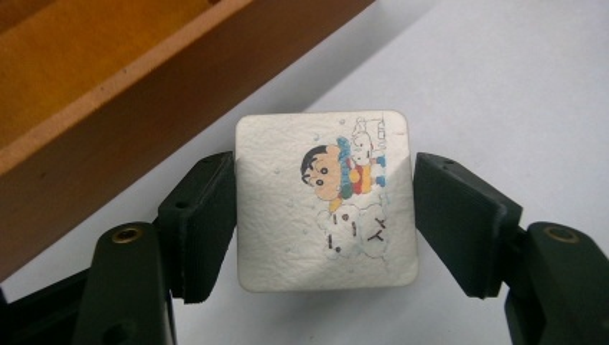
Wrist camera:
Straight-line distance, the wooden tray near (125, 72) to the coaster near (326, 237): 7.8 cm.
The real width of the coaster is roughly 5.1 cm.
